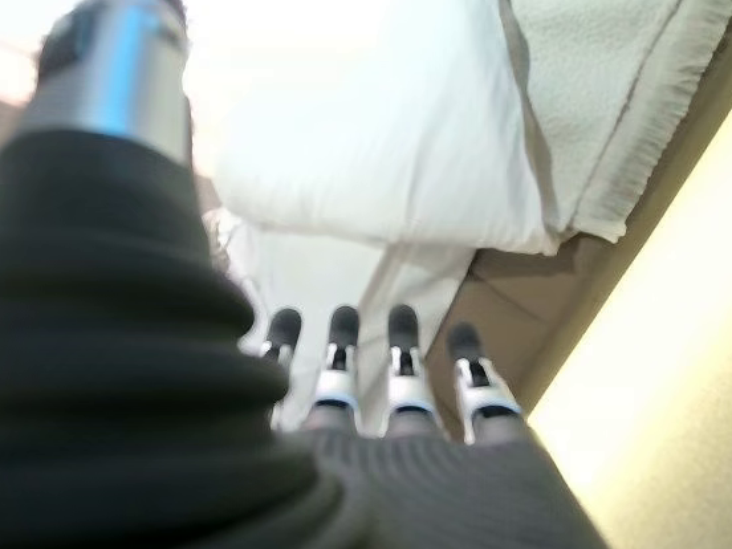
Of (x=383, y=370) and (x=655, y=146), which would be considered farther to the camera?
(x=383, y=370)

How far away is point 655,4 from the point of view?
0.503 m

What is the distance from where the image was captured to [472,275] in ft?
2.263

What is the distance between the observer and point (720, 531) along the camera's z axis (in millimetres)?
550

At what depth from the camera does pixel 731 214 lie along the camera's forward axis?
24.36 inches

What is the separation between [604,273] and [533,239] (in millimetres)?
129

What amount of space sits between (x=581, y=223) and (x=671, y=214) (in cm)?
12.9

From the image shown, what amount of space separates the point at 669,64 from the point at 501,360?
1.450 feet

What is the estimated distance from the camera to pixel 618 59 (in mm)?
518

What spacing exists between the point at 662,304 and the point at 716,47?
375mm

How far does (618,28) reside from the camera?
1.656 feet

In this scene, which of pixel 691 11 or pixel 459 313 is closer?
pixel 691 11

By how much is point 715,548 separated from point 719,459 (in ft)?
0.393

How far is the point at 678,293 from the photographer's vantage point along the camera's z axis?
26.36 inches

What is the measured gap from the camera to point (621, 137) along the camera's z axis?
0.531m

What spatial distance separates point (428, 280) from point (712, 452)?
472 mm

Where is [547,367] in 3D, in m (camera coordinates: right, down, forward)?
(0.270, 0.141, 0.609)

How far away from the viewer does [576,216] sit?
547 mm

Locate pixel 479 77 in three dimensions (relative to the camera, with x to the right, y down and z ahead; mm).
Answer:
(143, -250, 521)

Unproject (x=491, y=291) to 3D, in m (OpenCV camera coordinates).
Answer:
(0.205, 0.028, 0.667)
